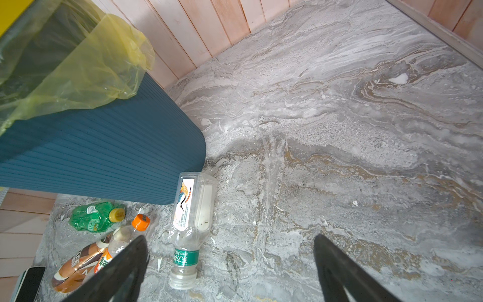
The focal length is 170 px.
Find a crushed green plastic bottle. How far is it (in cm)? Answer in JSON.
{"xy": [93, 217], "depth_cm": 42.6}
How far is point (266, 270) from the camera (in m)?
0.240
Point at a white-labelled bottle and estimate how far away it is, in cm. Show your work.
Location: (192, 218)
Endpoints: (171, 228), (209, 233)
Size in pixels = √((209 − 171)² + (233 − 228)²) = 38 px
Actual size ≈ 6.2 cm
Depth = focal length × actual size / size in pixels = 170 × 6.2 / 38 = 27.7 cm
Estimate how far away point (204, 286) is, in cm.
27.0
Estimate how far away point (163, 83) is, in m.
0.606
